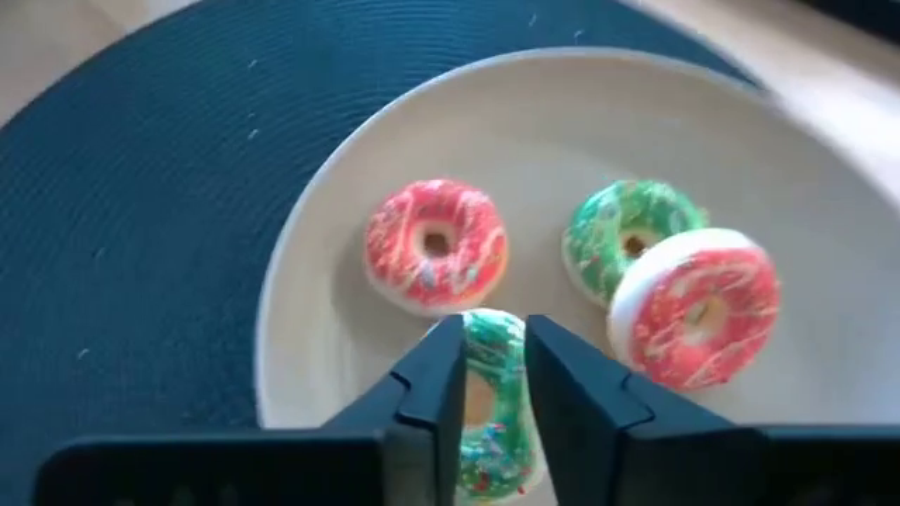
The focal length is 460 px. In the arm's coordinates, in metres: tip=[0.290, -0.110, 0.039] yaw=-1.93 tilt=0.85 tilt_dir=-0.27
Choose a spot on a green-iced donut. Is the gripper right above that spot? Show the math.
Green-iced donut: at (498, 408)
Going straight down, the gripper lands at: (502, 341)
Error right in the image ≈ -0.002 m
Error up in the image ≈ -0.016 m
Image right, in the arm's axes = (cos(yaw), sin(yaw)) = (cos(-1.93), sin(-1.93)) = (-0.352, -0.936)
Image up, in the arm's axes = (-sin(yaw), cos(yaw)) = (0.936, -0.352)
Move = error right × image right + error up × image up = -0.002 × (-0.352, -0.936) + (-0.016) × (0.936, -0.352) = (-0.014, 0.008) m
Goal = tip + move = (0.290, -0.110) + (-0.014, 0.008) = (0.276, -0.102) m
Distance to move = √((-0.014)² + 0.008²) = 0.016 m
Lined up (within 0.02 m)? 0.016 < 0.02, so yes
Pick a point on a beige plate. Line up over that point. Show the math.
Beige plate: at (564, 127)
Going straight down, the gripper lands at: (502, 341)
Error right in the image ≈ 0.029 m
Error up in the image ≈ 0.096 m
Image right, in the arm's axes = (cos(yaw), sin(yaw)) = (cos(-1.93), sin(-1.93)) = (-0.352, -0.936)
Image up, in the arm's axes = (-sin(yaw), cos(yaw)) = (0.936, -0.352)
Move = error right × image right + error up × image up = 0.029 × (-0.352, -0.936) + 0.096 × (0.936, -0.352) = (0.080, -0.061) m
Goal = tip + move = (0.290, -0.110) + (0.080, -0.061) = (0.370, -0.171) m
Distance to move = √(0.080² + (-0.061)²) = 0.101 m
Lined up before the move (within 0.02 m)? 0.101 ≥ 0.02, so no
